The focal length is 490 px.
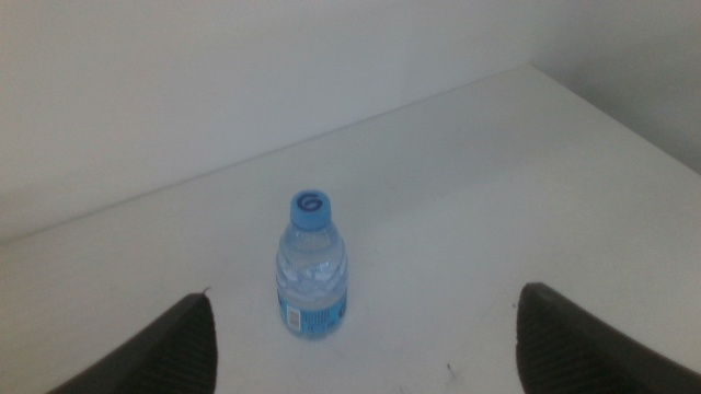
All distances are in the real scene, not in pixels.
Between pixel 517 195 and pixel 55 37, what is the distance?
522 mm

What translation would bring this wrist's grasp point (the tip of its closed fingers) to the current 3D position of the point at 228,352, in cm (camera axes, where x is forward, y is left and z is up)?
(34.9, 12.4, -11.6)

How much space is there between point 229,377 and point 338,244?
0.162 m

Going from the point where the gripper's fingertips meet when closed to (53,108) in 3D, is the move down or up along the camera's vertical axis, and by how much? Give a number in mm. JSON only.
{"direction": "up", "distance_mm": 117}

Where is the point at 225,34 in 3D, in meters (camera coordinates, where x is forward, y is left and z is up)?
(0.526, 0.139, 0.175)

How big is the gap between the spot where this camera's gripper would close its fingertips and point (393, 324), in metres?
0.386

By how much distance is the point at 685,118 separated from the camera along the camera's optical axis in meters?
0.797

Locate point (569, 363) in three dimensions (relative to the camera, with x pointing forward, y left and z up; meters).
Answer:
(0.094, -0.040, -0.031)

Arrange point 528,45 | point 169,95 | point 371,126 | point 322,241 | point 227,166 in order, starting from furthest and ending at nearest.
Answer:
point 528,45 → point 371,126 → point 227,166 → point 169,95 → point 322,241

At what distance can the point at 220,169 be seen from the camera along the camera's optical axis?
643mm

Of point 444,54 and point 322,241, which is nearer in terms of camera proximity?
point 322,241

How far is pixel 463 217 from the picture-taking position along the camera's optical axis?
594mm

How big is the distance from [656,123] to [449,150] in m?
0.420

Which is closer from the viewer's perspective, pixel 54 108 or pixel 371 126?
pixel 54 108

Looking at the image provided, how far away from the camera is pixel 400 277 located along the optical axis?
0.530 m

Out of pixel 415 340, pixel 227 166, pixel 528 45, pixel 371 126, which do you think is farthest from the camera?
pixel 528 45

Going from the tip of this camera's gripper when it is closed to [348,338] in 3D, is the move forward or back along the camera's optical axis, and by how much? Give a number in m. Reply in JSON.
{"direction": "forward", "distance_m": 0.361}

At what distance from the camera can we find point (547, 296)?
0.106m

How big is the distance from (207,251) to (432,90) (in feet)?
1.373

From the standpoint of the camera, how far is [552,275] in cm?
53.7

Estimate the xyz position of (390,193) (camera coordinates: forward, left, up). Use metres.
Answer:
(0.620, -0.043, 0.008)

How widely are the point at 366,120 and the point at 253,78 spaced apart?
19.7 cm

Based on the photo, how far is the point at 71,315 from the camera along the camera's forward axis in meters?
0.491

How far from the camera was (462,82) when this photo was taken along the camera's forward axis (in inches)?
31.07

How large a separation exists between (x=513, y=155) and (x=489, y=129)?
6.1 centimetres

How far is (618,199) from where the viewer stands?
620 millimetres

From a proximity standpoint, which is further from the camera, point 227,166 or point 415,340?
point 227,166
